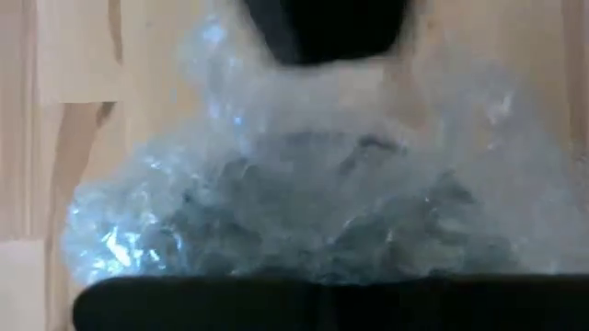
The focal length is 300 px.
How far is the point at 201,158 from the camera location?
170 mm

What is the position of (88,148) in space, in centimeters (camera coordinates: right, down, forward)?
(-11.1, -1.0, 16.1)

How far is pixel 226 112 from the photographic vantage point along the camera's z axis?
170 mm

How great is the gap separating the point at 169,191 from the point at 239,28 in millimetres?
101

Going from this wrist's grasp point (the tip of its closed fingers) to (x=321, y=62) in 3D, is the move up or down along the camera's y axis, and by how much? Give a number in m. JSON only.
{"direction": "up", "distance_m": 0.080}

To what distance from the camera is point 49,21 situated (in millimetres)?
160

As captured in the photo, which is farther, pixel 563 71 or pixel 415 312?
pixel 563 71

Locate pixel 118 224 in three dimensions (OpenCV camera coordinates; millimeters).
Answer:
(-96, 32, 164)

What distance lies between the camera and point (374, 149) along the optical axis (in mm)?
180

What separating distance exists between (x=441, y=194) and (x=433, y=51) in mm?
87

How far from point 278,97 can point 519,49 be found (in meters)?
0.154

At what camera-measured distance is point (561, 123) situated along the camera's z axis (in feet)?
0.609

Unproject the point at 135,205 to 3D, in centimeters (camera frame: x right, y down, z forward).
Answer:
(-8.7, 2.1, 16.5)

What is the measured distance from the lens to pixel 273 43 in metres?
0.172

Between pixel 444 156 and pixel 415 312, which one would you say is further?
pixel 444 156

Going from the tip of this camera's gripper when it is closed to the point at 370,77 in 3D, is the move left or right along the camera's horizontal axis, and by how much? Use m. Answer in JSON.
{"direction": "right", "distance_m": 0.036}

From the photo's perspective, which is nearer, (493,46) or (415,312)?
(415,312)

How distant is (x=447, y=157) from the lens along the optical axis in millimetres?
183

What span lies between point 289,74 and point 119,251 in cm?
13.8

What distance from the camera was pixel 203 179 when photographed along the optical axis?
0.564 ft

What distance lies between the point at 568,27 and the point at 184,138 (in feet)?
0.808

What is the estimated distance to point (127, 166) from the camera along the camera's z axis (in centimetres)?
16.3

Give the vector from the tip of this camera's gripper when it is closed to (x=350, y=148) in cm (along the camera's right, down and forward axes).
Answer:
(2.3, -2.9, 7.0)

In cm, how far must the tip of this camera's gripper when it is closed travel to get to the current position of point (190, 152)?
9.5
